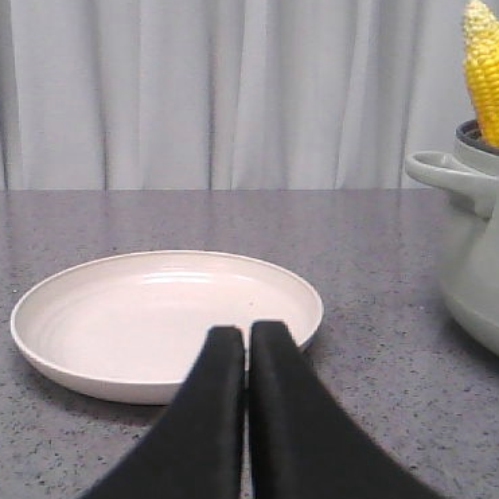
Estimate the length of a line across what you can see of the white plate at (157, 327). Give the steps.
True span ≈ 18.3 cm
Edge pixels: (12, 335), (320, 319)
Span in pixels = √((320 − 12)² + (335 − 319)²) = 308 px
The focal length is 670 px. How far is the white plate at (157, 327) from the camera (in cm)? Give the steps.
Distance = focal length × true span / span in pixels = 670 × 18.3 / 308 = 39.8 cm
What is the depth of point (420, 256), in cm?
60.0
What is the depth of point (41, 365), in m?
0.357
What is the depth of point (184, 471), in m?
0.072
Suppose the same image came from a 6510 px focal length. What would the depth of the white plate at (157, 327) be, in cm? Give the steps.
Distance = focal length × true span / span in pixels = 6510 × 18.3 / 308 = 386.8 cm
